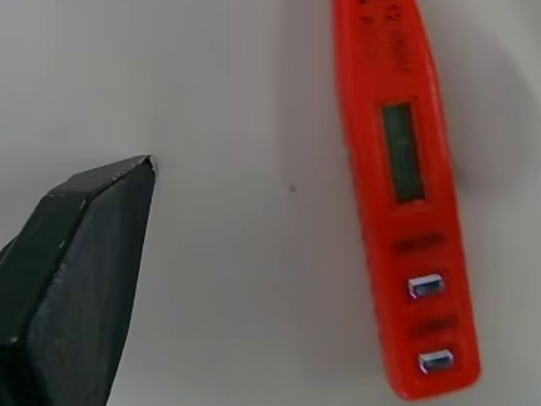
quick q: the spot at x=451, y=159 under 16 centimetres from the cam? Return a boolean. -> True
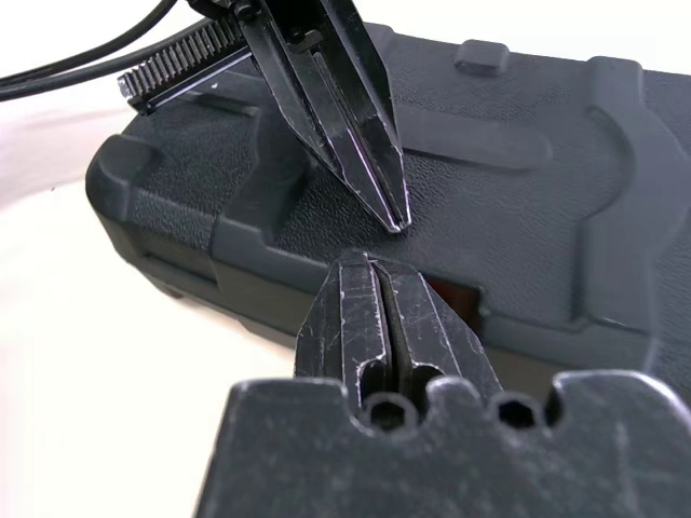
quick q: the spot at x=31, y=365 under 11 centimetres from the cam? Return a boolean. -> False
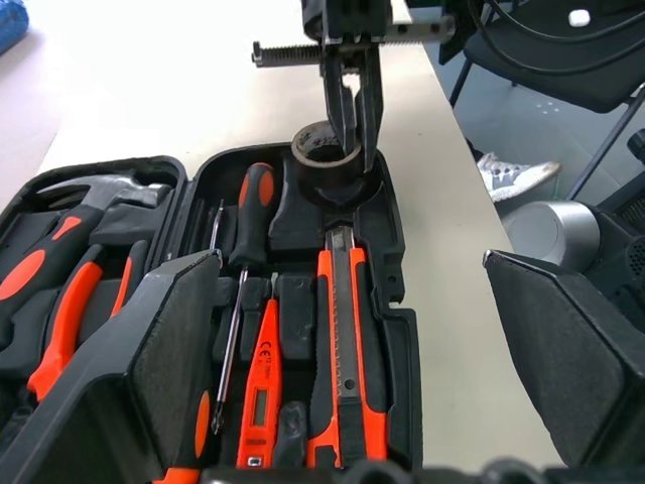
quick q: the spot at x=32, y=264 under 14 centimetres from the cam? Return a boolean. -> False
